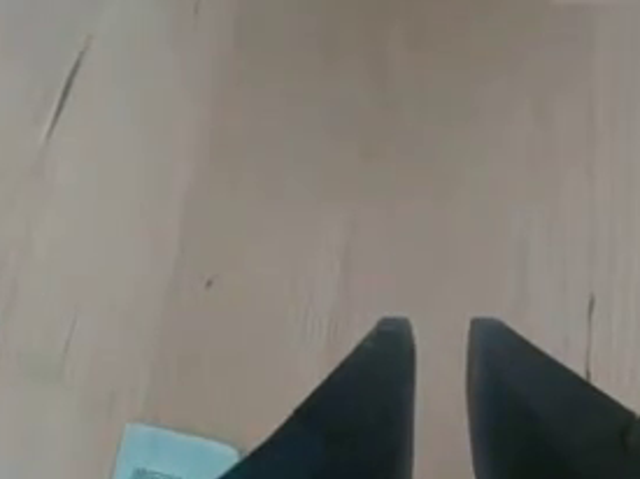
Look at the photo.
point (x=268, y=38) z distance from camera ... 23.2 cm
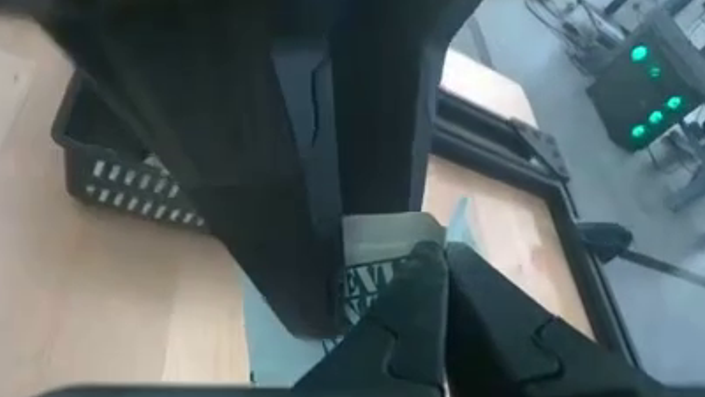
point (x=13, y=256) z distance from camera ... 26.3 cm
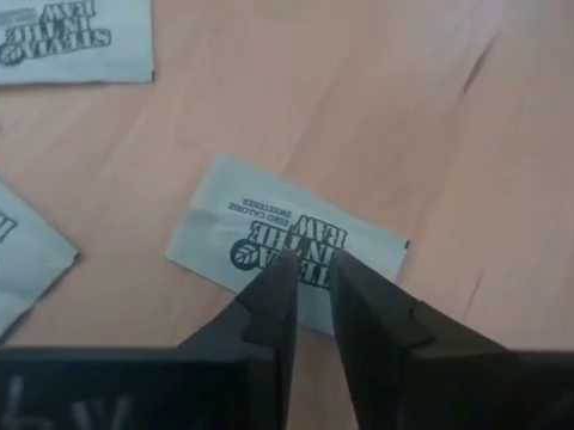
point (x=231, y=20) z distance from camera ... 12.5 cm
